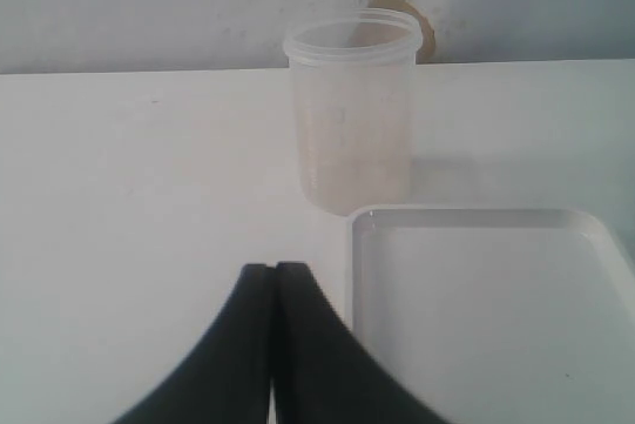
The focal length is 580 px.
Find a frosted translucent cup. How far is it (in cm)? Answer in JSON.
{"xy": [351, 55], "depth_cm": 37.1}
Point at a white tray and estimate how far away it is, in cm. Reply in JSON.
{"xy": [502, 314], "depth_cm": 35.1}
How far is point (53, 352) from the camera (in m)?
0.357
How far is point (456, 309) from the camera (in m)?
0.357
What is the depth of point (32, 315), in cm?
38.7
